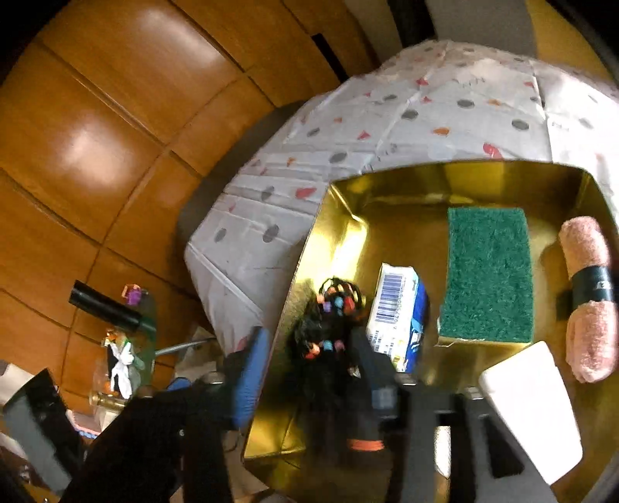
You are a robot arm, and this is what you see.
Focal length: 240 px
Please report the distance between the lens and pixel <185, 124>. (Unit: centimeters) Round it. 59cm.
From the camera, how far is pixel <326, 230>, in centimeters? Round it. 23cm.
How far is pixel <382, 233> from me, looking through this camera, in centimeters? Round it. 23cm.
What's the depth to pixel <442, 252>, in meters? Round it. 0.19m.
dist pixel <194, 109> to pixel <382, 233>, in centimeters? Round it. 75cm.
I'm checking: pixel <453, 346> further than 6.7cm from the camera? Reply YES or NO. YES.
